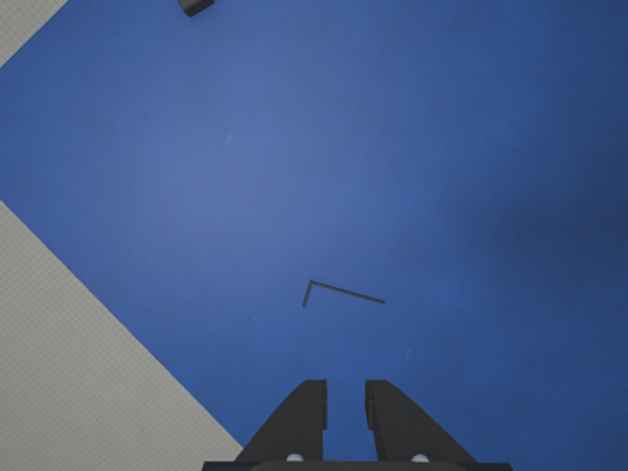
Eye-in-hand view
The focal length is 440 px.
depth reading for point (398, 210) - 39.3 cm.
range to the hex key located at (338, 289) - 40.7 cm.
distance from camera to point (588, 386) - 43.0 cm.
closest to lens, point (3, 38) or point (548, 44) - Point (548, 44).
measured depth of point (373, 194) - 39.0 cm.
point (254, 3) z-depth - 35.7 cm.
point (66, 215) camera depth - 39.5 cm.
